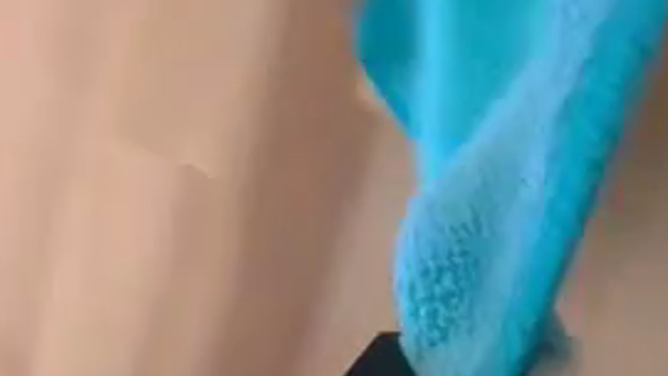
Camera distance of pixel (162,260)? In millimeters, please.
Somewhere near 323 mm.
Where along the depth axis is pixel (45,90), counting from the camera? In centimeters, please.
Roughly 32.8 cm.
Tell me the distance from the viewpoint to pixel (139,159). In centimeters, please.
Roughly 31.8 cm.
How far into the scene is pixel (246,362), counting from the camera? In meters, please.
Looks like 0.316 m.
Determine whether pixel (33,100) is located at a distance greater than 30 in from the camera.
no
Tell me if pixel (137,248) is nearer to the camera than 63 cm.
yes
